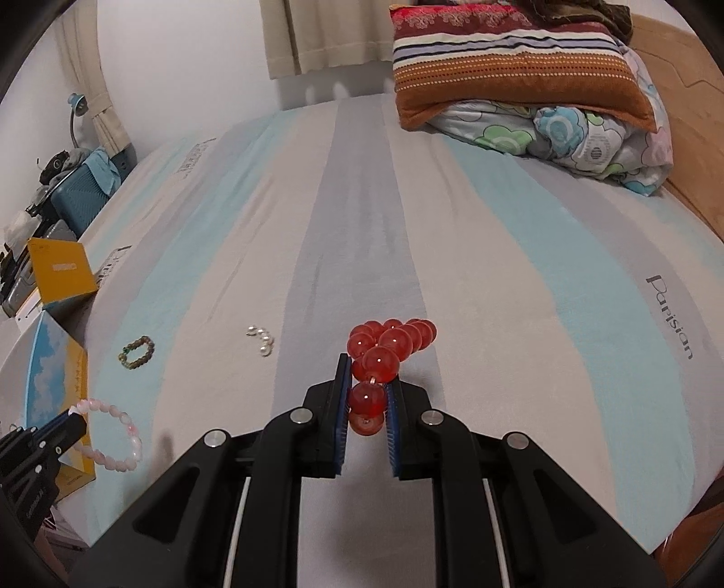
From the camera's viewpoint, the closer of the spot at pixel [292, 297] and the spot at pixel [278, 86] is the spot at pixel [292, 297].
The camera sees the spot at pixel [420, 104] at a depth of 58.3cm.
From the viewpoint of this photo, the spot at pixel [360, 316] is 28.4cm away.
Judging by eye, the spot at pixel [572, 165] is 46.8cm from the camera.
From the viewpoint of this photo, the spot at pixel [152, 278] is 37.4cm away.
In this image, the depth of the spot at pixel [303, 244] is roughly 37.6cm.
